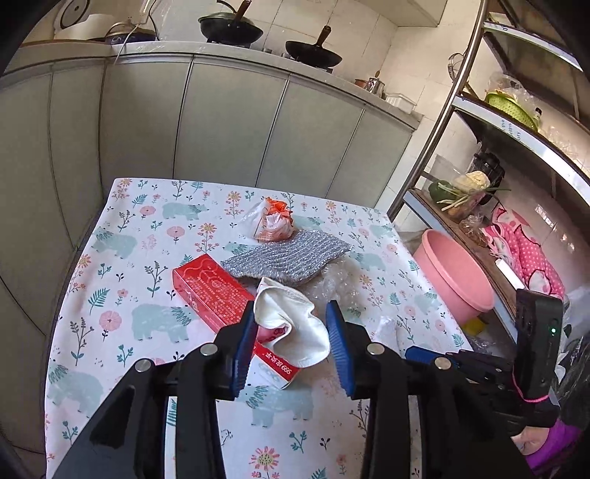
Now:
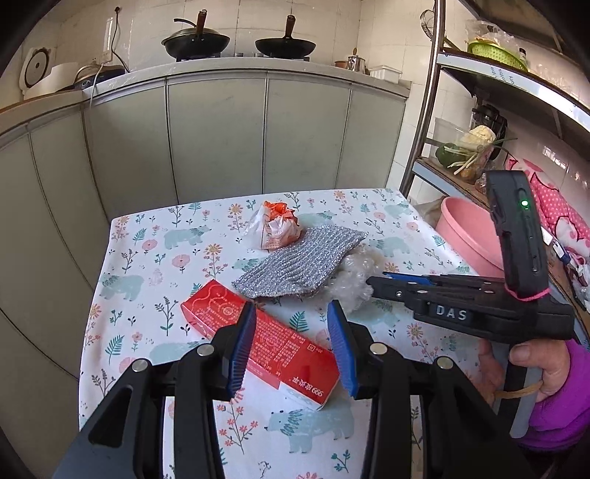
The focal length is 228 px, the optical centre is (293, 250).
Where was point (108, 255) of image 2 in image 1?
[105, 211]
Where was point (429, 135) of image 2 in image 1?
[426, 169]
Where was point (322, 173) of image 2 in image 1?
[316, 182]
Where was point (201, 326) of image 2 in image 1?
[188, 293]
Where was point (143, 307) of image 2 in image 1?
[132, 267]
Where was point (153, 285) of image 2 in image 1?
[146, 249]
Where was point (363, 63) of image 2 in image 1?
[381, 87]
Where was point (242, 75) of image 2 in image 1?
[265, 71]
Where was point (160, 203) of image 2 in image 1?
[155, 176]
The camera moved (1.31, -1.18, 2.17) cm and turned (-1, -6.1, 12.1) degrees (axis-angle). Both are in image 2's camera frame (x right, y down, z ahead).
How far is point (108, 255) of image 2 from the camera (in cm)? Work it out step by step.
Match in image 1: (105, 211)
Lens distortion: too large to triangulate
Estimated depth ~ 22.1 cm
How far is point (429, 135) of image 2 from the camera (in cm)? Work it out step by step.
Match in image 1: (426, 169)
Lens distortion: too large to triangulate
Estimated depth ~ 62.6 cm
